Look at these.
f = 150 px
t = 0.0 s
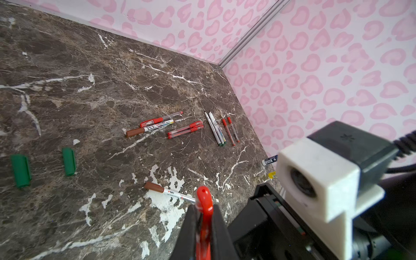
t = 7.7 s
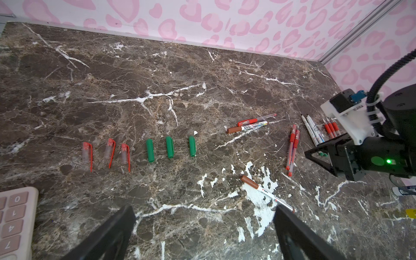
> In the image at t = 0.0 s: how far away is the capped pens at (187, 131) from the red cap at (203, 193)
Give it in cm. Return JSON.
{"value_cm": 35.8}
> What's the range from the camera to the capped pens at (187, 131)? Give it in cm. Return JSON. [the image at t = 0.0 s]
{"value_cm": 43.9}
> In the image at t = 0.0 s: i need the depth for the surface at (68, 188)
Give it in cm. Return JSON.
{"value_cm": 22.3}
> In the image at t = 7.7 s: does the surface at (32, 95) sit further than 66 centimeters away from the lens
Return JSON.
{"value": false}
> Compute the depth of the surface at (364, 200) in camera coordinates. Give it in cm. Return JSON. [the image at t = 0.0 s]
{"value_cm": 7.5}
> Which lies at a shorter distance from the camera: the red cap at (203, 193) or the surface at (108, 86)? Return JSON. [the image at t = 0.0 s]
{"value": "red cap at (203, 193)"}
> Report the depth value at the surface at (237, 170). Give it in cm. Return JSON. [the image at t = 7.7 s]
{"value_cm": 33.7}
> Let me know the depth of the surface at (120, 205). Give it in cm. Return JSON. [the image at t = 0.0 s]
{"value_cm": 25.8}
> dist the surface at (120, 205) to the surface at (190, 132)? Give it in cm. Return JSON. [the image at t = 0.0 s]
{"value_cm": 25.2}
